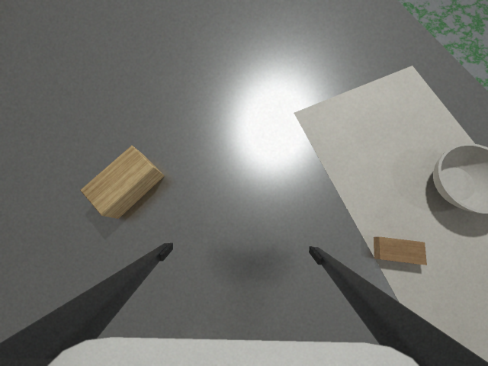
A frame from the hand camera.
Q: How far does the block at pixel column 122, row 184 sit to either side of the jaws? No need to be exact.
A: 15 cm left to line up with the block at pixel column 122, row 184.
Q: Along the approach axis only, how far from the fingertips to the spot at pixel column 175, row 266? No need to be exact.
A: The spot at pixel column 175, row 266: 10 cm.
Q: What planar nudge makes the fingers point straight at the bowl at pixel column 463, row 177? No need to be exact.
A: It needs 29 cm right and 5 cm up.
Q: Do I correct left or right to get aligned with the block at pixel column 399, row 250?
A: Right!
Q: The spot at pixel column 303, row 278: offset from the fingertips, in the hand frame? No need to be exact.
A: Head 8 cm right, 7 cm down and 9 cm forward.
